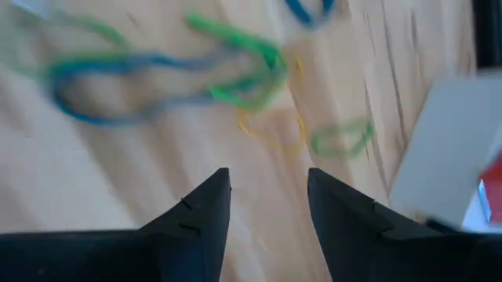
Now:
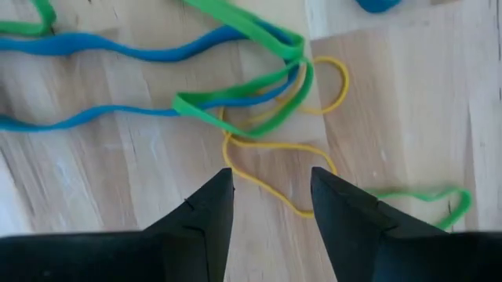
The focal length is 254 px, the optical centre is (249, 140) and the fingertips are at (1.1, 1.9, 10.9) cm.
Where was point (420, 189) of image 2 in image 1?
[346, 125]
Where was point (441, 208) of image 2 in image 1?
[358, 136]
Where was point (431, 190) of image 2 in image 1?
[351, 124]
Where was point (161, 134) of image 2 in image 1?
[196, 116]
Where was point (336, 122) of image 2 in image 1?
[297, 92]
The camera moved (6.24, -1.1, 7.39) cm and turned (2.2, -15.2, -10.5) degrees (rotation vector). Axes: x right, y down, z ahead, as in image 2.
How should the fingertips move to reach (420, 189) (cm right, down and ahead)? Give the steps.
In image 1: (346, 125)
Lens distortion: small
With the camera's turn undone = (346, 125) rotated by (-2.2, 15.2, 10.5) degrees = (434, 161)
Disparity in y = 161 − 189 = -28 px
Pixels from centre = 161 − 140 = 21 px
Depth = (focal length × move down − pixels from centre × move ahead) ÷ disparity = (254 × (-1.1) − 21 × 7.39) ÷ (-28) = (-279.4 − 155.19) ÷ (-28) = -434.59 ÷ (-28) = 15.5 cm
Right of the camera ≈ 10.6 cm
Down from the camera ≈ 3.1 cm
Offset = (right, down, depth) − fingertips = (10.6, 3.1, 15.5) − (1.1, 1.9, 10.9) = (9.5, 1.2, 4.6) cm
Would closing now pinch that exact spot? no
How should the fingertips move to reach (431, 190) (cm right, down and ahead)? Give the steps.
In image 1: (351, 124)
Lens distortion: small
With the camera's turn undone = (351, 124) rotated by (-2.2, 15.2, 10.5) degrees = (441, 161)
Disparity in y = 161 − 190 = -29 px
Pixels from centre = 161 − 140 = 21 px
Depth = (focal length × move down − pixels from centre × move ahead) ÷ disparity = (254 × (-1.1) − 21 × 7.39) ÷ (-29) = (-279.4 − 155.19) ÷ (-29) = -434.59 ÷ (-29) = 15.0 cm
Right of the camera = (x − centre x) × depth ÷ focal length = (431 − 249) × 15.0 ÷ 254 = 10.7 cm
Down from the camera = (y − centre y) × depth ÷ focal length = (190 − 140) × 15.0 ÷ 254 = 3.0 cm
Offset = (right, down, depth) − fingertips = (10.7, 3.0, 15.0) − (1.1, 1.9, 10.9) = (9.6, 1.1, 4.1) cm
Would closing now pinch that exact spot? no
